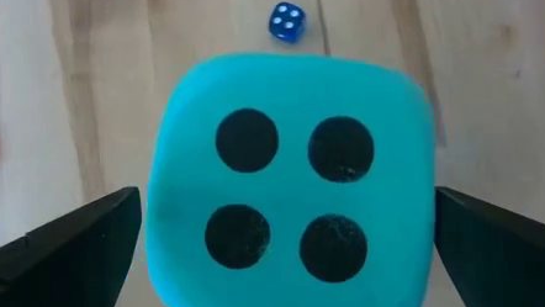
To aim straight at the teal die @ (x=286, y=200), how far up or down in the tool frame should the gripper travel?
0.7 cm up relative to the gripper axis.
How far is the teal die @ (x=286, y=200) from where the picture was taken?
Roughly 9.6 cm from the viewpoint.
